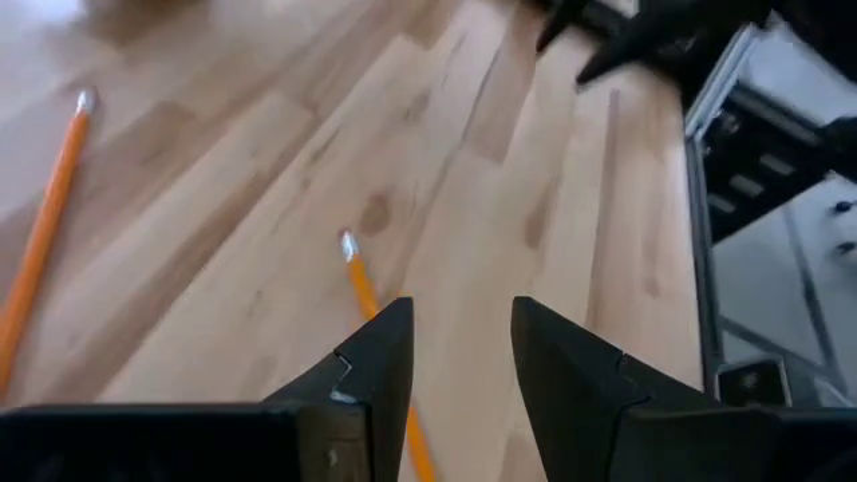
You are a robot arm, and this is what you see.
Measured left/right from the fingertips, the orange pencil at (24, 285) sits 19.2 centimetres to the left.
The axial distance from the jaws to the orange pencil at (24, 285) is 7.7 centimetres.
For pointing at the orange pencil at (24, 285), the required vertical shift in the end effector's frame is down.
